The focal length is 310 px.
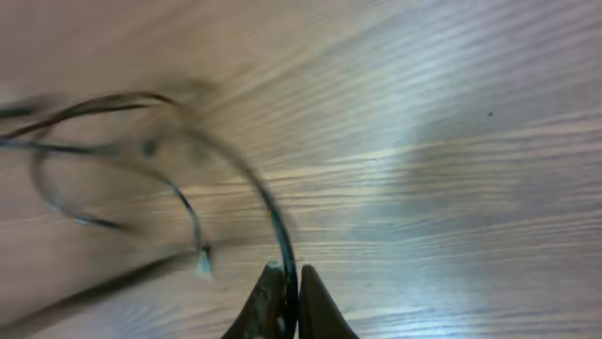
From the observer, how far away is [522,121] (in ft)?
0.83

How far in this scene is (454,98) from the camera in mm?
270

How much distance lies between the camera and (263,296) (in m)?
0.07

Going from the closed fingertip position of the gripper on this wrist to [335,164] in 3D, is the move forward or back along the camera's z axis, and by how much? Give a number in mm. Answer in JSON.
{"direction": "forward", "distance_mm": 224}

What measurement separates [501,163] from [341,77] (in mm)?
164

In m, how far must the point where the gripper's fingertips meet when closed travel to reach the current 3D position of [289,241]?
0.26

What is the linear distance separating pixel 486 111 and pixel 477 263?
0.14 m

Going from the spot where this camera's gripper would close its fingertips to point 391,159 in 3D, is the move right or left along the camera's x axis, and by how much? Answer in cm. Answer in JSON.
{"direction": "right", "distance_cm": 9.1}

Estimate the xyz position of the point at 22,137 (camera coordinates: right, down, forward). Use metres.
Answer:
(-0.472, -0.053, 0.516)

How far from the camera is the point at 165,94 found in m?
0.39

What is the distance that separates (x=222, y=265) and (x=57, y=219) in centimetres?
33.3

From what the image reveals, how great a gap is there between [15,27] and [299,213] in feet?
1.78

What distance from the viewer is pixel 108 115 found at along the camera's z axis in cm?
43.1

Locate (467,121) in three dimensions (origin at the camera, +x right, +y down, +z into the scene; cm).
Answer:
(14.9, -4.2, 26.9)

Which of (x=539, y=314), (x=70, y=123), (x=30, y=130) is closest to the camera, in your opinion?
(x=539, y=314)

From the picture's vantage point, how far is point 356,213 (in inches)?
12.52

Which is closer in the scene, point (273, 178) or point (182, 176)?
point (273, 178)

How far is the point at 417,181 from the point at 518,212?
87 mm

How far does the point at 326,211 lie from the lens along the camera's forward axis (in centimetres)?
33.0

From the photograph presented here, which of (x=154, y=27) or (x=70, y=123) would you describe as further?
(x=70, y=123)

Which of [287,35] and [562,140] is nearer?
[562,140]

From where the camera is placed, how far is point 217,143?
36.9 centimetres

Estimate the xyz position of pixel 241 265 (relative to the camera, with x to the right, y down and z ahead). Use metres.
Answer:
(-0.071, 0.122, 0.383)

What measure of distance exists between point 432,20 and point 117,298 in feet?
1.88

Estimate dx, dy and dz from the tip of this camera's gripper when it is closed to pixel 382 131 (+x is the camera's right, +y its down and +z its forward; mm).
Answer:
(82, -71, 202)

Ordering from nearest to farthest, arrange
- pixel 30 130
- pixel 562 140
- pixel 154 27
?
pixel 562 140 < pixel 154 27 < pixel 30 130

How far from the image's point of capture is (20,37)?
0.48m
